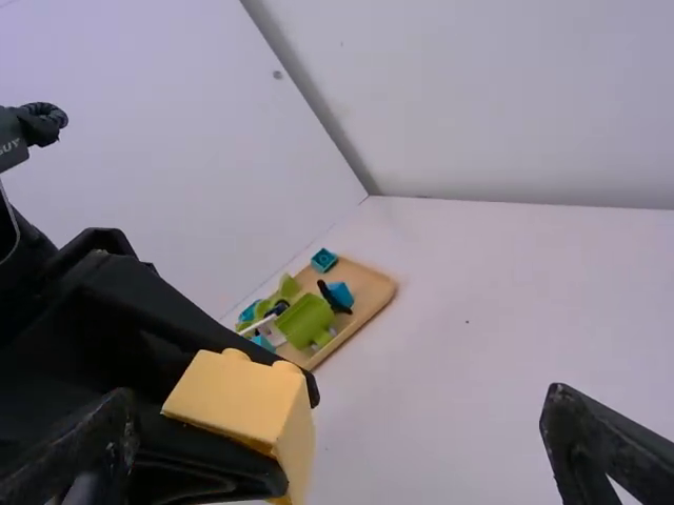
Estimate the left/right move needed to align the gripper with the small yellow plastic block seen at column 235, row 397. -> Left by 2.6 cm
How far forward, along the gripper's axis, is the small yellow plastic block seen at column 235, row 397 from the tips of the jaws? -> Around 0.7 cm
